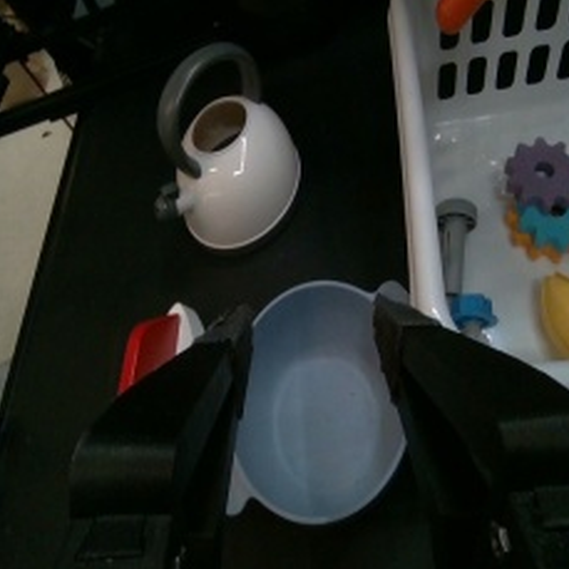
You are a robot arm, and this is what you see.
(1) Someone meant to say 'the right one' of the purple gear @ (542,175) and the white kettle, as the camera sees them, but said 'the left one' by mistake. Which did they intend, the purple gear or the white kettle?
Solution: the purple gear
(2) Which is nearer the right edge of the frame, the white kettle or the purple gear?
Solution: the purple gear
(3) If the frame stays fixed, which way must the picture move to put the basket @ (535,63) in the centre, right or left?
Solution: left
